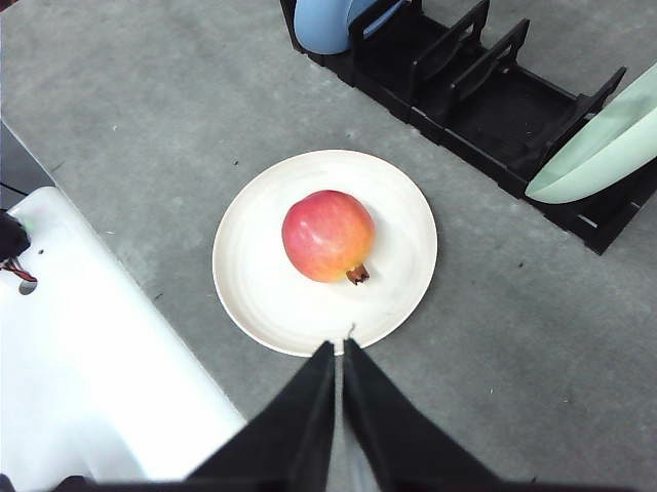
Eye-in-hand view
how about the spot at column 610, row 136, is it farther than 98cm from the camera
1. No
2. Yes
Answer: 1
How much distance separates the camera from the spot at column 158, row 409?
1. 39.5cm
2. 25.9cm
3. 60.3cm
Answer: 1
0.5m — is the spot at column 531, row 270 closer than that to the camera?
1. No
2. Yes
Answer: 2
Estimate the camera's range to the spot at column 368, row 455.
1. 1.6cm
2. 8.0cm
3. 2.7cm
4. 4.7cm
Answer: 2
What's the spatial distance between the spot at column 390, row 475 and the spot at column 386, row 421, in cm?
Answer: 1.5cm
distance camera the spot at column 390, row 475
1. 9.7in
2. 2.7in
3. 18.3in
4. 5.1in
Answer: 2
